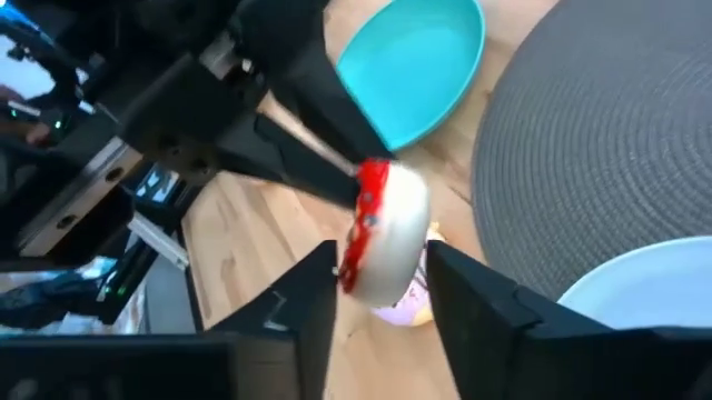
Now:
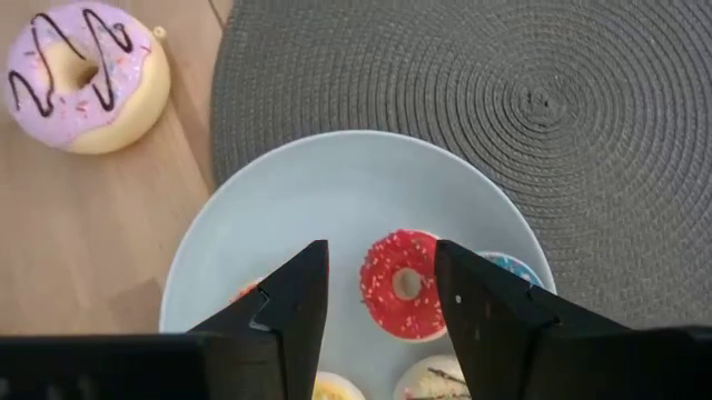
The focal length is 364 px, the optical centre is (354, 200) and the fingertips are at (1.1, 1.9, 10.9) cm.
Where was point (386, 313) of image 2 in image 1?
out of view
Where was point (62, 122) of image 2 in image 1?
[405, 307]
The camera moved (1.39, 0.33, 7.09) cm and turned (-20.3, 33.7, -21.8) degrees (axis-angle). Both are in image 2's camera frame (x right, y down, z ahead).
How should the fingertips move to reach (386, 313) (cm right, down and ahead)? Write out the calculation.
Match in image 1: out of view, so can't triangulate
Depth by eye ≈ 15.8 cm
Right of the camera = (x − centre x) × depth / focal length = (386 − 354) × 15.8 / 364 = 1.4 cm
Down from the camera = (y − centre y) × depth / focal length = (313 − 200) × 15.8 / 364 = 4.9 cm
From the fingertips = (right, down, depth) − fingertips = (1.4, 4.9, 15.8) − (1.1, 1.9, 10.9) = (0.3, 3.0, 4.9) cm
Is that point where the fingertips would close? no
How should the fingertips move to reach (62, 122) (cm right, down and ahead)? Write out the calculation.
Match in image 1: (405, 307)
Lens distortion: small
Without the rotation = (405, 307) rotated by (20.3, -33.7, 21.8) degrees = (161, 147)
Shift in x = 161 − 62 = 99 px
Pixels from centre = 161 − 354 = -193 px
Depth = (focal length × move right − pixels from centre × move ahead) / shift = (364 × 1.39 − (-193) × 7.09) / 99 = (505.96 − (-1368.37)) / 99 = 1874.33 / 99 = 18.9 cm
Right of the camera ≈ -15.3 cm
Down from the camera ≈ -4.1 cm
From the fingertips = (right, down, depth) − fingertips = (-15.3, -4.1, 18.9) − (1.1, 1.9, 10.9) = (-16.4, -6.0, 8.0) cm
Is that point where the fingertips would close? no
